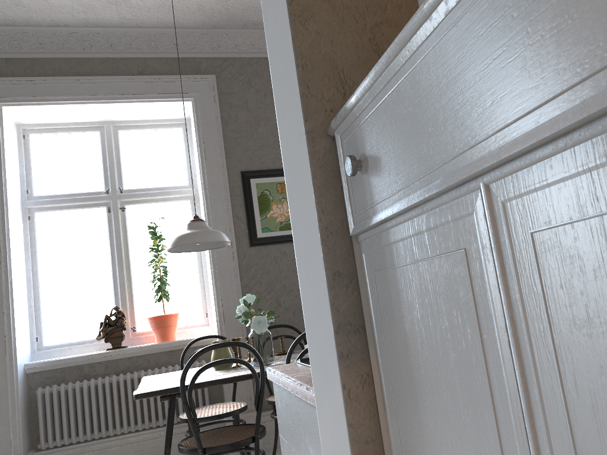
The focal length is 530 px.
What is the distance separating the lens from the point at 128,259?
4.25m

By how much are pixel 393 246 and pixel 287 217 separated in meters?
3.65

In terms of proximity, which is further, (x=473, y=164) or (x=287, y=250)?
(x=287, y=250)

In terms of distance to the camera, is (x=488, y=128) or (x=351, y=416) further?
(x=351, y=416)

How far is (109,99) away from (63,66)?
16.6 inches

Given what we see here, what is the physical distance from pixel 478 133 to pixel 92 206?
170 inches

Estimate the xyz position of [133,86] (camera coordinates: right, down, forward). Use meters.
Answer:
(-1.50, -1.09, 4.08)

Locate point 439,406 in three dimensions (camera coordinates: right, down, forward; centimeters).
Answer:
(12, 19, 56)

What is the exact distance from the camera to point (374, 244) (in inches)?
27.2

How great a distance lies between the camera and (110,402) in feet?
12.4

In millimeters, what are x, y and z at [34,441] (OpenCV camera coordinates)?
(-2056, 1507, 3703)

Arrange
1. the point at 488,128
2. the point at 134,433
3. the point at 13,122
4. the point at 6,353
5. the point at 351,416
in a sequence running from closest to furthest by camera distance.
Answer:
the point at 488,128
the point at 351,416
the point at 6,353
the point at 134,433
the point at 13,122

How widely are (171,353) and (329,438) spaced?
349cm

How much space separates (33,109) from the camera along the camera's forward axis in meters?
3.95

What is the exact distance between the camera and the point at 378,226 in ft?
2.19

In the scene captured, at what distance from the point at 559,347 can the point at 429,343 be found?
0.20m

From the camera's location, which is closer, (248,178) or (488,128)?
(488,128)

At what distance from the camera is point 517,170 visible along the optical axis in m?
0.40

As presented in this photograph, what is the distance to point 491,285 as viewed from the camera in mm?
447

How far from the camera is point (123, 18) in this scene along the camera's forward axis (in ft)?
12.8

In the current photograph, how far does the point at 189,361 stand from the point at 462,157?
2.16 metres

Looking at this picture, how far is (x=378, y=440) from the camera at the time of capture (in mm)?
736

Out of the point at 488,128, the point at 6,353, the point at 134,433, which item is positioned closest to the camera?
the point at 488,128
